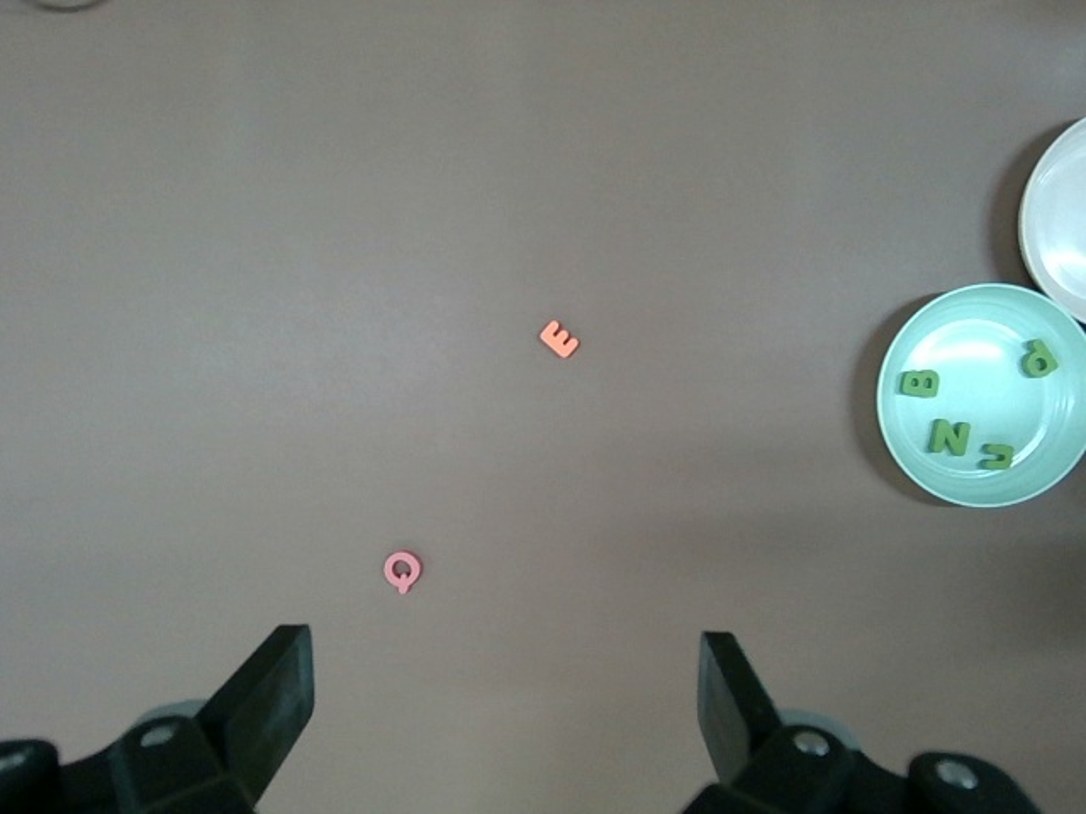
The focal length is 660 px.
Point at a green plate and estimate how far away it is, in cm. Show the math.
Position in the image: (981, 380)
Opposite edges: (981, 285), (981, 506)
Apparent span = 506 - 285 = 221 px
Physical span ≈ 19.6 cm
Distance from the camera = focal length · physical span / apparent span = 660 · 19.6 / 221 = 58.5 cm
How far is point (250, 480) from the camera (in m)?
0.611
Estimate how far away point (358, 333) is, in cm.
60.4
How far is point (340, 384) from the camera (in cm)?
60.7
